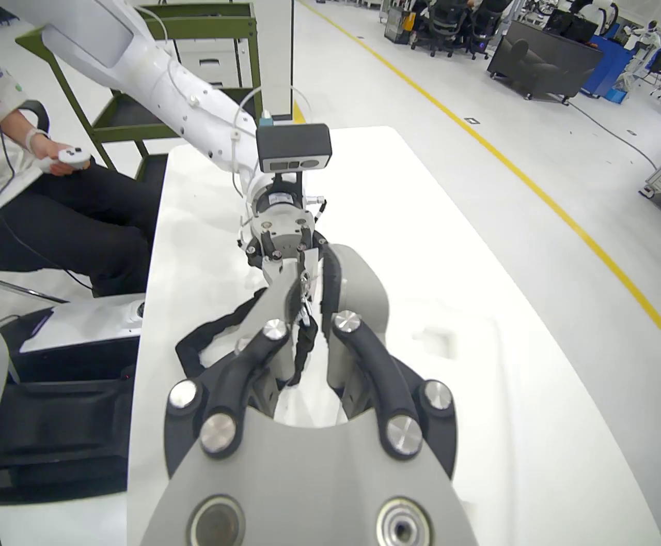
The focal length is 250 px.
The point at (458, 316) is at a depth of 33.5 centimetres.
The point at (474, 126) appears at a camera distance of 208.0 centimetres.
Measured from the camera, the point at (146, 175) is 112.0 centimetres away.
Between the point at (413, 65) and the point at (340, 388), the more distant from the lens is the point at (413, 65).
The additional distance from the camera to the point at (399, 39), beyond the point at (98, 48), is 293.0 centimetres.
A string stretched from the point at (413, 65) to the point at (98, 48) would measure 364.0 centimetres.
In the real scene, the point at (474, 126) and the point at (146, 175) are separated by 251.0 centimetres, point to point.
